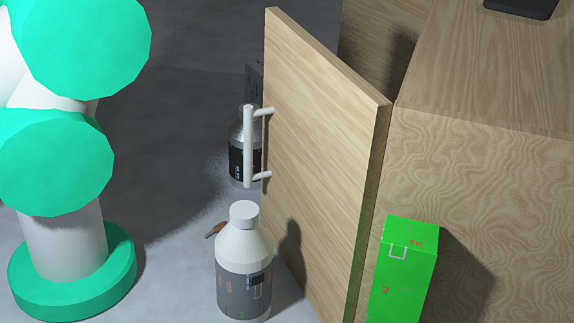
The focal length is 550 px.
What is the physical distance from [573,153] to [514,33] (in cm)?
20.1

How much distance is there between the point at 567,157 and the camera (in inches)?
15.81

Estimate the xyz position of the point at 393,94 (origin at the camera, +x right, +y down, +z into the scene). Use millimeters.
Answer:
(183, -115, 949)

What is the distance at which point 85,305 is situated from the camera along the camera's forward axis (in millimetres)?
606

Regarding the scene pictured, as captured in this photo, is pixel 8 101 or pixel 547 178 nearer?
pixel 547 178

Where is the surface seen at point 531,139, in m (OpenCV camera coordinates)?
(0.177, -0.016, 0.403)

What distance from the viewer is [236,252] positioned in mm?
559

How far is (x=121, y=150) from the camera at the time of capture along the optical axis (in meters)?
0.89

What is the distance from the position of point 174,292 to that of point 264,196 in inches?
6.39

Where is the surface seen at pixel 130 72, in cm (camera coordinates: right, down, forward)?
(-14.1, -8.0, 50.2)

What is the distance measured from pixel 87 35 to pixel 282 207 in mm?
302

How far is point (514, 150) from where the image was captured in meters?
0.41

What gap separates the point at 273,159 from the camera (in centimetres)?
65.9

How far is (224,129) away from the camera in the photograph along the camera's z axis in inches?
37.47

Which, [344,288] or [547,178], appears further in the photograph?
[344,288]

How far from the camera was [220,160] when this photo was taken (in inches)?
34.54

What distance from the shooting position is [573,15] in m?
0.61

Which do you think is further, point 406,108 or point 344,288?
point 344,288

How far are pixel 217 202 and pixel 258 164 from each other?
0.262 ft

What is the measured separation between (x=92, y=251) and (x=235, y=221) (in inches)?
7.17

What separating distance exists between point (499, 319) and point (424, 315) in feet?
0.22

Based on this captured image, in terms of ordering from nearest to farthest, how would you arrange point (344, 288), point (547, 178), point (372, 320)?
point (547, 178)
point (372, 320)
point (344, 288)

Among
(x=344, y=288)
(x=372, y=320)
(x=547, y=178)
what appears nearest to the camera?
(x=547, y=178)
